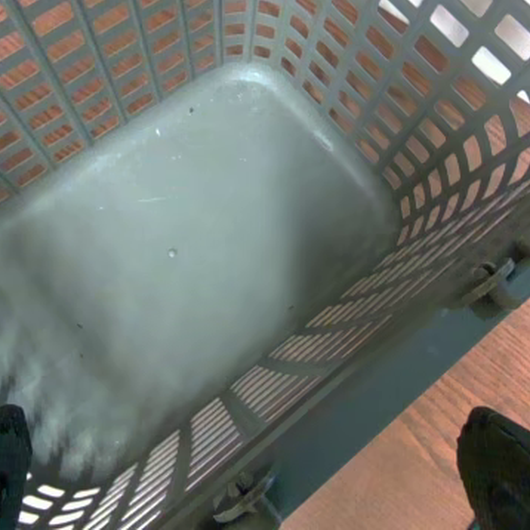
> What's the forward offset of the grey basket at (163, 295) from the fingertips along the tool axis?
The grey basket at (163, 295): 11 inches.
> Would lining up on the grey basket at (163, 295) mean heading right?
No.
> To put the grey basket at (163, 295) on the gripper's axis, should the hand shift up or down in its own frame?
Go down.
